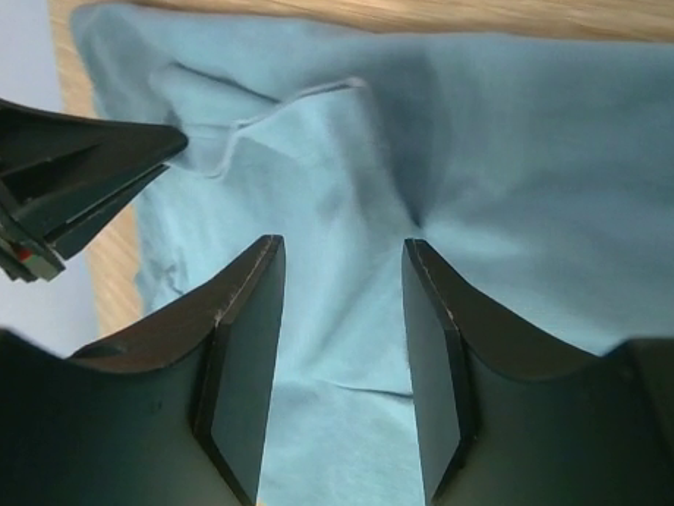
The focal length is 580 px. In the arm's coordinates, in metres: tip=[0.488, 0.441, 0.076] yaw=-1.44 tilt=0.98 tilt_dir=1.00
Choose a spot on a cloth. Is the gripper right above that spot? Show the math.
Cloth: pixel (620, 188)
Going straight down, the gripper lands at: (453, 208)
Gap right in the picture ≈ 0.049 m
Gap up in the picture ≈ 0.019 m
Picture right, in the arm's axes = (cos(yaw), sin(yaw)) = (cos(-1.44), sin(-1.44)) = (0.130, -0.991)
Picture up, in the arm's axes = (-sin(yaw), cos(yaw)) = (0.991, 0.130)
Move = gap right × picture right + gap up × picture up = 0.049 × (0.130, -0.991) + 0.019 × (0.991, 0.130) = (0.025, -0.046) m
Goal = tip + move = (0.488, 0.441) + (0.025, -0.046) = (0.513, 0.395) m
Length of the move = √(0.025² + (-0.046)²) = 0.052 m
Lined up (within 0.02 m)? 0.052 ≥ 0.02, so no
